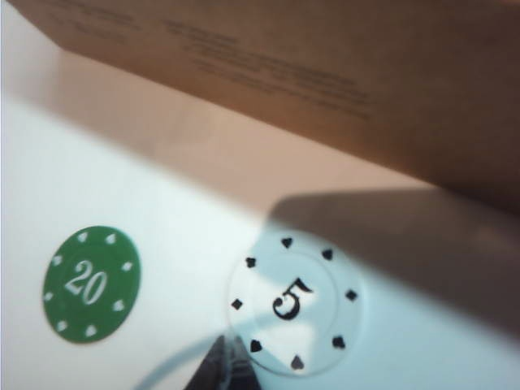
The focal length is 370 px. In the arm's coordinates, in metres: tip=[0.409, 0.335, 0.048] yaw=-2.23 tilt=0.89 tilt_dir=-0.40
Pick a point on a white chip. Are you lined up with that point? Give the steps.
White chip: at (294, 301)
Spot straight below the gripper: (245, 335)
Offset right in the picture: about 0.014 m
Offset up in the picture: about 0.010 m
Picture right, in the arm's axes = (cos(yaw), sin(yaw)) = (cos(-2.23), sin(-2.23)) = (-0.612, -0.790)
Picture up, in the arm's axes = (-sin(yaw), cos(yaw)) = (0.790, -0.612)
Move = offset right * picture right + offset up * picture up = 0.014 * (-0.612, -0.790) + 0.010 * (0.790, -0.612) = (-0.001, -0.017) m
Target = tip + move = (0.409, 0.335) + (-0.001, -0.017) = (0.408, 0.318) m
Length of the move = sqrt((-0.001)^2 + (-0.017)^2) = 0.017 m
Lined up (within 0.02 m)? 0.017 < 0.02, so yes
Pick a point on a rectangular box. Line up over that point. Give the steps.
Rectangular box: at (326, 74)
Spot straight below the gripper: (245, 335)
Offset right in the picture: about 0.031 m
Offset up in the picture: about 0.053 m
Picture right, in the arm's axes = (cos(yaw), sin(yaw)) = (cos(-2.23), sin(-2.23)) = (-0.612, -0.790)
Picture up, in the arm's axes = (-sin(yaw), cos(yaw)) = (0.790, -0.612)
Move = offset right * picture right + offset up * picture up = 0.031 * (-0.612, -0.790) + 0.053 * (0.790, -0.612) = (0.023, -0.057) m
Target = tip + move = (0.409, 0.335) + (0.023, -0.057) = (0.432, 0.278) m
Length of the move = sqrt(0.023^2 + (-0.057)^2) = 0.061 m
Lined up to begin with (within 0.02 m)? 0.061 >= 0.02, so no
